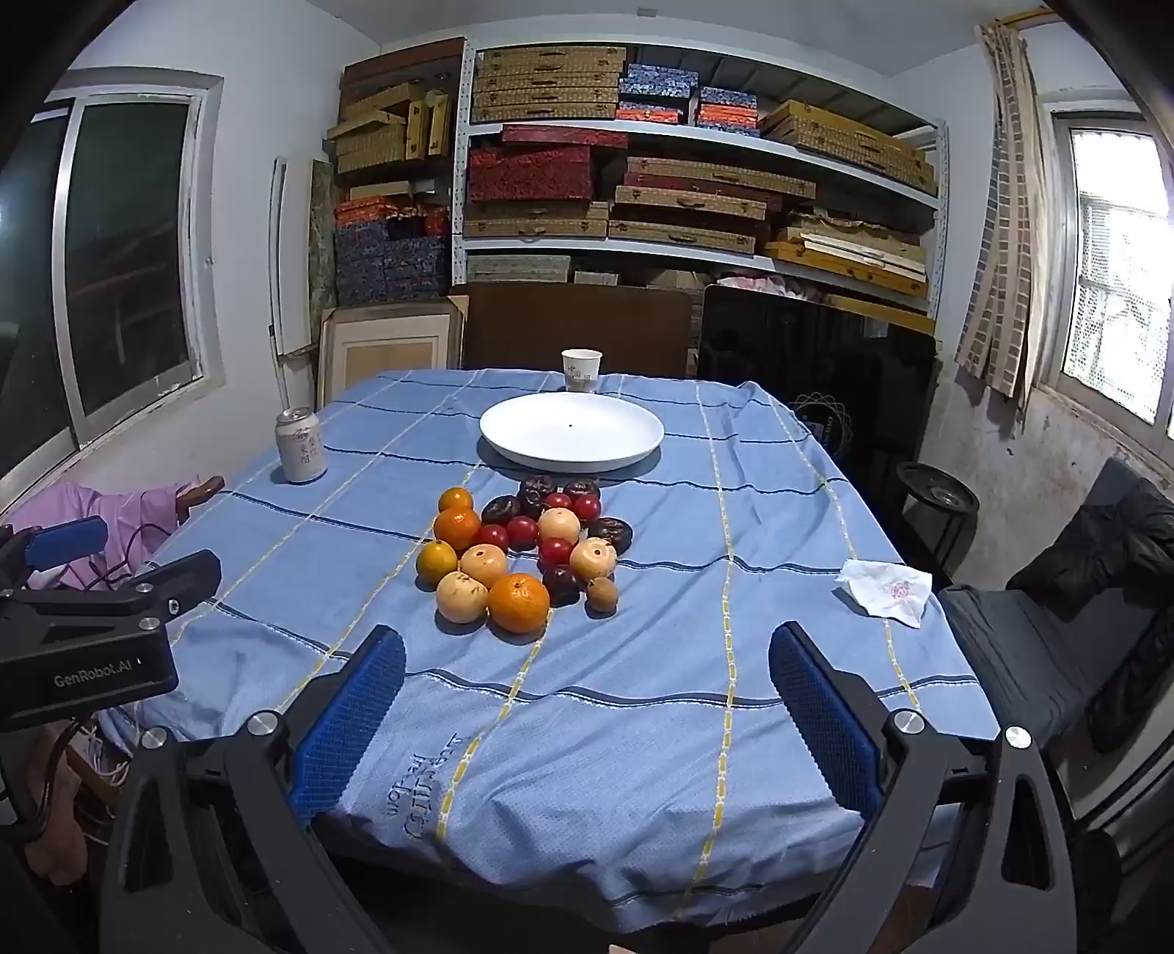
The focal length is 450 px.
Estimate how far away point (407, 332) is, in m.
1.527
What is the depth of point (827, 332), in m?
1.366
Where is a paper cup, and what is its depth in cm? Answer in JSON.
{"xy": [580, 362], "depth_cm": 77.2}
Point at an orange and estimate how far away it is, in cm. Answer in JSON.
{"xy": [519, 601], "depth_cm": 32.2}
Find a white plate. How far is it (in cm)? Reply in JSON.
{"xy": [564, 432], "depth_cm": 66.3}
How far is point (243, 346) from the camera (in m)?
1.200
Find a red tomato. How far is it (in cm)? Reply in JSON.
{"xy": [523, 531], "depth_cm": 42.4}
